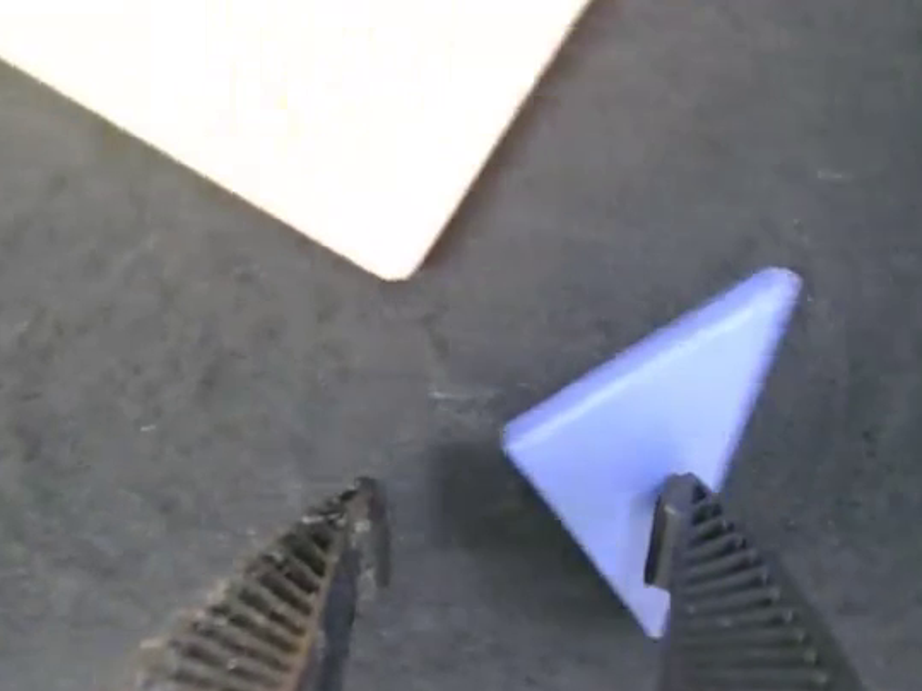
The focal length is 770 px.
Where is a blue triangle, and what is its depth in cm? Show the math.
Location: (666, 409)
Endpoints: (563, 390), (730, 457)
Apparent size = sqrt((730 - 563)^2 + (457 - 390)^2) = 180 px
True size ≈ 2.9 cm
Depth = focal length * true size / apparent size = 770 * 2.9 / 180 = 12.4 cm
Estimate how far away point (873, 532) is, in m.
0.14
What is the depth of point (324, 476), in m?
0.13
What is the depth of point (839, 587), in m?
0.14
